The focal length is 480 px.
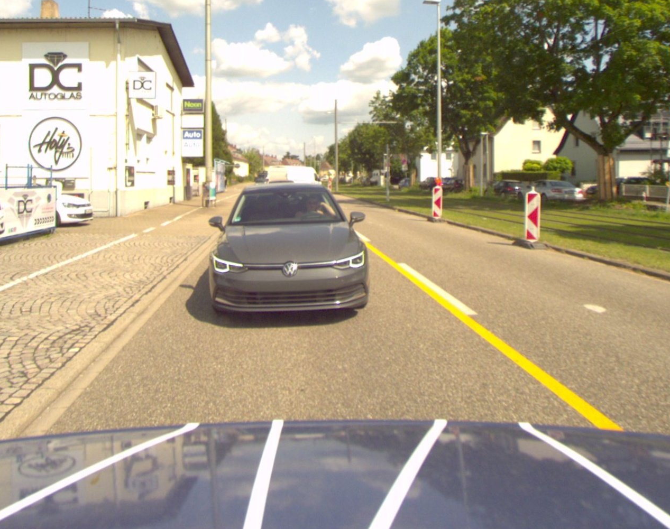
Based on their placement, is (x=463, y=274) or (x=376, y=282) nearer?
(x=376, y=282)

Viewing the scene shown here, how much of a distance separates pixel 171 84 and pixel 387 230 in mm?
15866

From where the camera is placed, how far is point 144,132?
62.2ft

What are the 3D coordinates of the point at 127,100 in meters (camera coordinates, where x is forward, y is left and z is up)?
(16.55, 7.83, 6.11)

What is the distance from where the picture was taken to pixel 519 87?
25388mm

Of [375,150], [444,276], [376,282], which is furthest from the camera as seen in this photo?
[375,150]

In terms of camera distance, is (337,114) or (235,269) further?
(337,114)

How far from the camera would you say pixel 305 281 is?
482cm

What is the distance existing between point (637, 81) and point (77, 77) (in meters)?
24.4

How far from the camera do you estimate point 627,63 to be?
19824mm

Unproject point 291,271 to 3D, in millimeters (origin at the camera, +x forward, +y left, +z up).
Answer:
(4924, 462, -52)

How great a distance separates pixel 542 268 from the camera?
9.09 metres

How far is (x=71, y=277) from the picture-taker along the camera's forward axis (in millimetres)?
7569

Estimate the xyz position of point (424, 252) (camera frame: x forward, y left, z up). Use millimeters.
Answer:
(10568, -1822, 317)

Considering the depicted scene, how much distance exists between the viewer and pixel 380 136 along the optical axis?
69505 millimetres

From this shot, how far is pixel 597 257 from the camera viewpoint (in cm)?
1014

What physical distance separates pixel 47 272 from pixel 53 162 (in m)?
10.7

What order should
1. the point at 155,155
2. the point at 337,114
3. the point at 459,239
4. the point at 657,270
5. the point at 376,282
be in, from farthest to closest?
the point at 337,114 > the point at 155,155 > the point at 459,239 > the point at 657,270 > the point at 376,282

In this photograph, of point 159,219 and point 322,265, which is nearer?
point 322,265

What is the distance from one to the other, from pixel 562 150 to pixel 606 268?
47843 millimetres

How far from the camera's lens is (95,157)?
650 inches

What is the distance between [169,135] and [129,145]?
7.04 metres

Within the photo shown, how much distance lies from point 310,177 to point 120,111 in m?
23.1
